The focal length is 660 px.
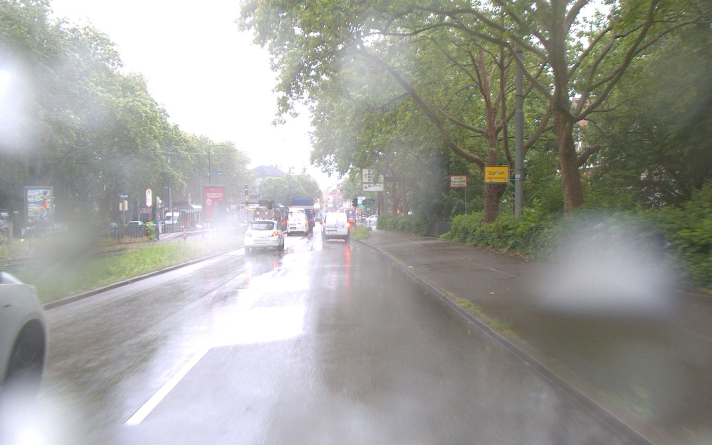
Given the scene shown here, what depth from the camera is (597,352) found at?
23.3 ft

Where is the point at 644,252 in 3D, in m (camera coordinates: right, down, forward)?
(6.11, 0.61, 13.80)

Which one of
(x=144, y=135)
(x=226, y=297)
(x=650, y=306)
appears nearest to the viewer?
(x=650, y=306)

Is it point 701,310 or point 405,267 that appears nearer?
point 701,310

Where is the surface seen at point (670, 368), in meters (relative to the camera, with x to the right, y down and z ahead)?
(2.97, 1.32, 6.18)

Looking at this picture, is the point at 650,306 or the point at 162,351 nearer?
the point at 162,351

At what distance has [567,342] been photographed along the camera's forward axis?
24.8ft

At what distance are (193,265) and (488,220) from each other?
14.5 meters

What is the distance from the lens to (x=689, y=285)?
471 inches

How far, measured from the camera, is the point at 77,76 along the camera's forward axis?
53.3m

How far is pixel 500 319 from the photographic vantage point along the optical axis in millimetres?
9188

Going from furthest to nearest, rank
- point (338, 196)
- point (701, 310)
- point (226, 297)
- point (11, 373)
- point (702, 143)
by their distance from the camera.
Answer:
point (338, 196) > point (226, 297) > point (702, 143) > point (701, 310) > point (11, 373)

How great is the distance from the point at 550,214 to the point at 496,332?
523 inches

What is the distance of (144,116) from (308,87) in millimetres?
32785

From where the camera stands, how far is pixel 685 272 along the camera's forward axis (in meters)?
11.7

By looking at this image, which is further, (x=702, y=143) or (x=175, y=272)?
(x=702, y=143)

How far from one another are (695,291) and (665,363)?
6.19 meters

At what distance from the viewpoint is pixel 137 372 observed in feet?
21.5

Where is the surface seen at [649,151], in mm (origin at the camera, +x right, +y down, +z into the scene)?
(15634, -3618, 34765)

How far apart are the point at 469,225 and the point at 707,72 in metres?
12.4

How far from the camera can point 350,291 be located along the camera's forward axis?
5639 cm

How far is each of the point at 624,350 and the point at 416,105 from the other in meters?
29.9

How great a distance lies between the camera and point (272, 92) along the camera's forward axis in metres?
29.6
